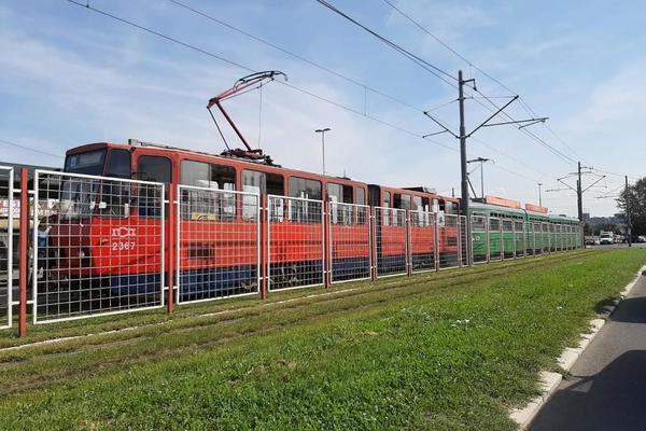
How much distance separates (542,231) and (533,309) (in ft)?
109

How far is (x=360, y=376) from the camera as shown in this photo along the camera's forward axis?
5137 millimetres

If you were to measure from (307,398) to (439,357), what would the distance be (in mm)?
1985

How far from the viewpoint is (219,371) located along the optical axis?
5363mm

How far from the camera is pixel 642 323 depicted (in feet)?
32.0

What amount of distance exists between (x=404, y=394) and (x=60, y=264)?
619 cm

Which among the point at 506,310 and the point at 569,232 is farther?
the point at 569,232

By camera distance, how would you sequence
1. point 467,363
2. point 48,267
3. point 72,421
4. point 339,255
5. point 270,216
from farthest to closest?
point 339,255 → point 270,216 → point 48,267 → point 467,363 → point 72,421

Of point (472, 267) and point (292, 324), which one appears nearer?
point (292, 324)

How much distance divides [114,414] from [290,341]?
3.03 meters

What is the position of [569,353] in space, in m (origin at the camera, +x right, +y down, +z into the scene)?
(3.19, 1.79, 7.02)

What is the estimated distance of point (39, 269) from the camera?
823 cm

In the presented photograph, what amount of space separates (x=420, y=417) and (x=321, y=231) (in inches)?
428

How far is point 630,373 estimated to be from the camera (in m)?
6.44

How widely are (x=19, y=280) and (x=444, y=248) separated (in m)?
18.3

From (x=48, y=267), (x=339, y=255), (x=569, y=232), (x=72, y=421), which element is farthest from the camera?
(x=569, y=232)

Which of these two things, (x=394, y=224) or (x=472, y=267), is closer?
(x=394, y=224)

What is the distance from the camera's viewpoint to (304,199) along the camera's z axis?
14188 millimetres

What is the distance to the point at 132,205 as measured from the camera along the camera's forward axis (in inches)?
382

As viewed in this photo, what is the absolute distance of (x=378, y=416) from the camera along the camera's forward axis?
4.24 m

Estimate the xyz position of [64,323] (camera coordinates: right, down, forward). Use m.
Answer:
(-4.27, 1.78, 8.94)

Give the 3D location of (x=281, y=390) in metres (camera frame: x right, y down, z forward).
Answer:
(-0.36, 1.51, 4.68)

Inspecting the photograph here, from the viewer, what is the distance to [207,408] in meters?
4.22
